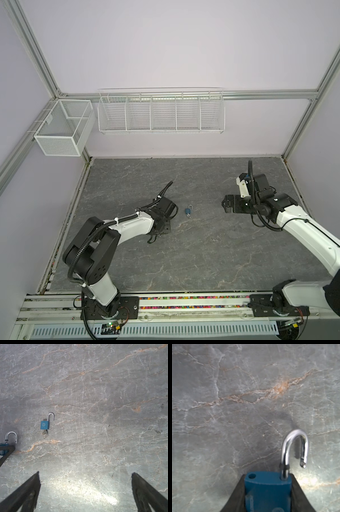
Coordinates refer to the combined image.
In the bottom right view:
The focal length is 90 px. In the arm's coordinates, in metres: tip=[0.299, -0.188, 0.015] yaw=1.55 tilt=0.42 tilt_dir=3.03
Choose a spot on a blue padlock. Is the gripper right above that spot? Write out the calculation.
Blue padlock: pixel (267, 489)
Where the gripper would land: (264, 481)
Offset right in the picture ≈ 0.001 m
Offset up in the picture ≈ 0.008 m, ignoring height (the point only appears below the landing spot because of the viewpoint)
Picture right, in the arm's axes = (cos(yaw), sin(yaw)) = (cos(1.55), sin(1.55)) = (0.021, 1.000)
Picture up, in the arm's axes = (-sin(yaw), cos(yaw)) = (-1.000, 0.021)
Move = offset right · picture right + offset up · picture up = 0.001 · (0.021, 1.000) + 0.008 · (-1.000, 0.021) = (-0.008, 0.001) m
Goal = tip + move = (0.299, -0.188) + (-0.008, 0.001) = (0.291, -0.187) m
Distance to move = √((-0.008)² + 0.001²) = 0.008 m
Lined up (within 0.02 m)? 0.008 < 0.02, so yes
